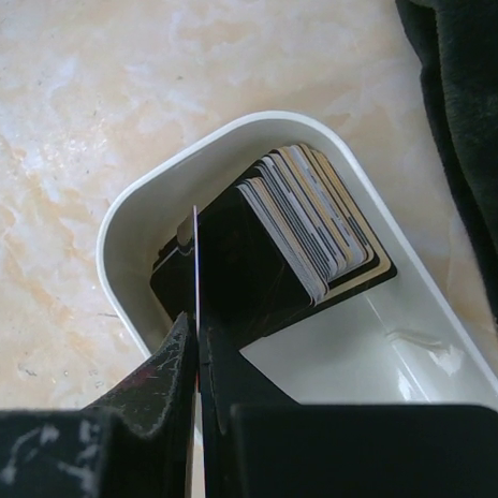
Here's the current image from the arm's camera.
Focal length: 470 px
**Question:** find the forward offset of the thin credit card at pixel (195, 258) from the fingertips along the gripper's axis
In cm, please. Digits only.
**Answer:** 4.7

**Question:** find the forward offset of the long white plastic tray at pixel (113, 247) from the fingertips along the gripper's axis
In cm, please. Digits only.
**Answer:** 3.9

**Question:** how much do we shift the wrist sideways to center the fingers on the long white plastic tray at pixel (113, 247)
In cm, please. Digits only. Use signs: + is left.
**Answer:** 3.5

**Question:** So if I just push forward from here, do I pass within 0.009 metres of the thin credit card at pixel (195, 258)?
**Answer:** no

